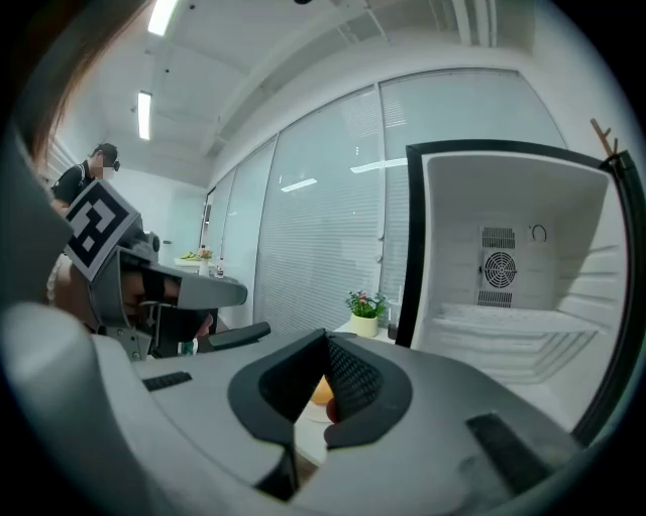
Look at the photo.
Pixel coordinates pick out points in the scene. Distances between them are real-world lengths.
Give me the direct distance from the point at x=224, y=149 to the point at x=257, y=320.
about 381.1 cm
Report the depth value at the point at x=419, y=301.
about 16.8 cm
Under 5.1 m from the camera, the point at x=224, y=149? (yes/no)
yes
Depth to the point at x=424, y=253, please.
about 17.0 cm
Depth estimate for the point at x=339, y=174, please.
about 86.0 cm
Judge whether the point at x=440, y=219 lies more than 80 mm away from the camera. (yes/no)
yes
